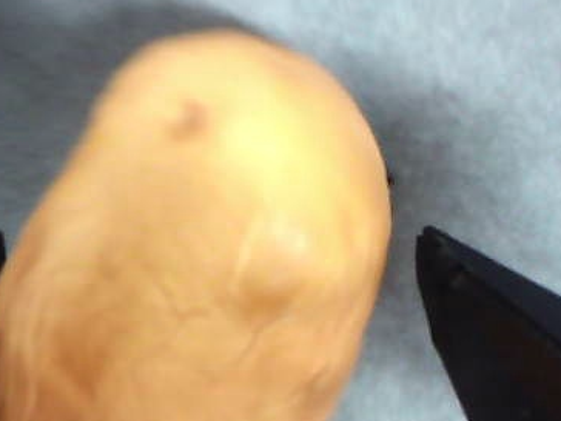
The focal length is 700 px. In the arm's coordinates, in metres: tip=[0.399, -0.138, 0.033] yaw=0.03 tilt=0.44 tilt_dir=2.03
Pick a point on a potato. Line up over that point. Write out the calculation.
Potato: at (188, 264)
Where the gripper would land: (213, 254)
Gap right in the picture: about 0.004 m
Gap up in the picture: about 0.005 m
Picture right, in the arm's axes = (cos(yaw), sin(yaw)) = (cos(0.03), sin(0.03)) = (1.000, 0.030)
Picture up, in the arm's axes = (-sin(yaw), cos(yaw)) = (-0.030, 1.000)
Move = gap right * picture right + gap up * picture up = 0.004 * (1.000, 0.030) + 0.005 * (-0.030, 1.000) = (0.004, 0.005) m
New position = tip + move = (0.399, -0.138) + (0.004, 0.005) = (0.403, -0.133) m
Distance to move = sqrt(0.004^2 + 0.005^2) = 0.006 m
Lined up to begin with (within 0.02 m)? 0.006 < 0.02, so yes
